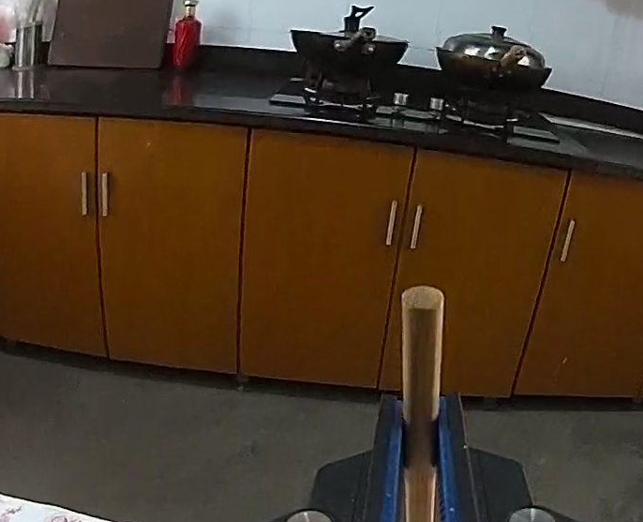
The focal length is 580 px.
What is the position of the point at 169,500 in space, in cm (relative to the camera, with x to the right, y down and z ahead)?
(-35.0, 51.7, 116.6)

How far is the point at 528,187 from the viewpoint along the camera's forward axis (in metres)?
1.280

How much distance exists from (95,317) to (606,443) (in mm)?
1451

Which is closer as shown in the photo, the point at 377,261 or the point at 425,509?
the point at 425,509

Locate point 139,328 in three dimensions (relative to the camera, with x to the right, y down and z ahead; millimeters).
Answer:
(-489, 175, 1483)

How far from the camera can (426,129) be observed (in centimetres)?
126.5

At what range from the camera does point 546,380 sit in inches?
58.81

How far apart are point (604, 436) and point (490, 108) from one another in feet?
3.212

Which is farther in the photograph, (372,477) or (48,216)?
(48,216)

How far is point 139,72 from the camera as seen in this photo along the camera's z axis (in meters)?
1.622

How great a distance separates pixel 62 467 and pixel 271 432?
1.756ft

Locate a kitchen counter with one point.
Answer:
(236,99)

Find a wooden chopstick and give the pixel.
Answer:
(421, 352)

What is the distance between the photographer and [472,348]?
1.460 metres

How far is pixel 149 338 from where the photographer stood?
1.493 metres

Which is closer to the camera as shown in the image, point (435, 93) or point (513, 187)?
point (513, 187)

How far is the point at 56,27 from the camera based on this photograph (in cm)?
164.5

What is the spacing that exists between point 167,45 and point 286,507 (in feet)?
4.489

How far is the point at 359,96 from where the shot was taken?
1432mm
